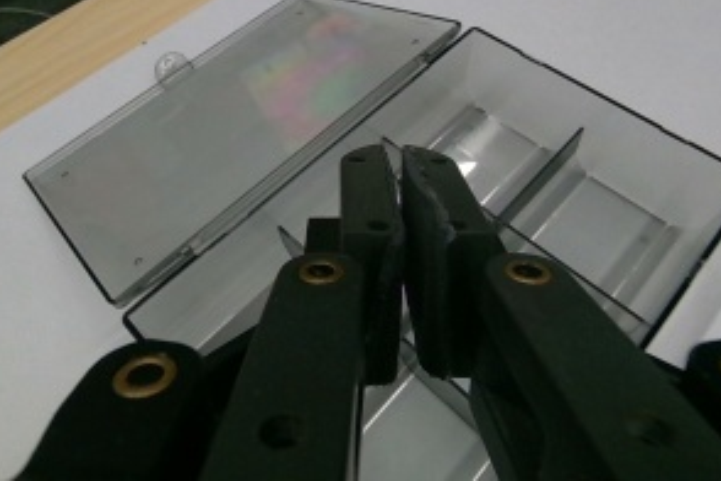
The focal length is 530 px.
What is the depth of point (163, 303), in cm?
18.0
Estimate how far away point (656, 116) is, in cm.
25.5
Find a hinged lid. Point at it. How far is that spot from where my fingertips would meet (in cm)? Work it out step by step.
Where the fingertips would meet: at (401, 222), depth: about 11.4 cm
Hinged lid: at (241, 123), depth: about 26.4 cm
Forward = object depth - fingertip depth = 26.4 - 11.4 = 15.0 cm
Right of the fingertips: about -6.6 cm
Down from the fingertips: about -3.9 cm
Distance = sqrt(forward^2 + right^2 + down^2) = sqrt(15.0^2 + (-6.6)^2 + (-3.9)^2) = 16.8 cm
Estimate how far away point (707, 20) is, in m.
0.290
